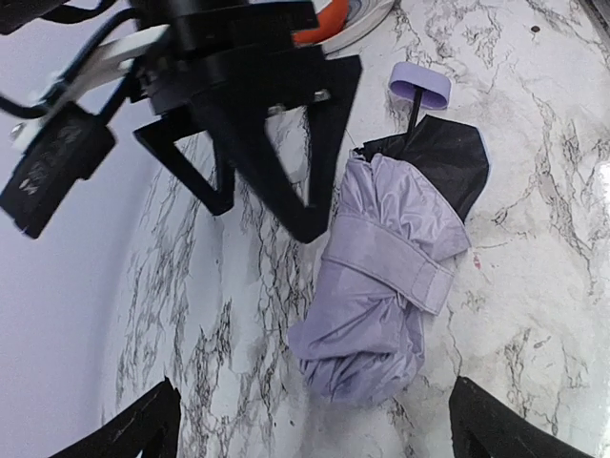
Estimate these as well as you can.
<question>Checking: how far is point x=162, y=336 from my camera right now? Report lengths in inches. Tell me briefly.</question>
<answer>Point x=162, y=336 is at a depth of 15.2 in.</answer>
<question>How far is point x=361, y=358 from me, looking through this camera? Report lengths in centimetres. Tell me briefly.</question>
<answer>In this image, the depth of point x=361, y=358 is roughly 15.9 cm.</answer>
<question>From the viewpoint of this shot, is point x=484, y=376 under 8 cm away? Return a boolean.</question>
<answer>False</answer>
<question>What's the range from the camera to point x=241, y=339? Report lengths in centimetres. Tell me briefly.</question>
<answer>The z-distance from the camera to point x=241, y=339 is 29.9 cm.</answer>
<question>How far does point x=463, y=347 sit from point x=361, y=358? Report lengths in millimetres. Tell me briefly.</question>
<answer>A string stretched from point x=361, y=358 to point x=463, y=347 would measure 76 mm.</answer>
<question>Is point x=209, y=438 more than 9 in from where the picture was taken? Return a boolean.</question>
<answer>True</answer>
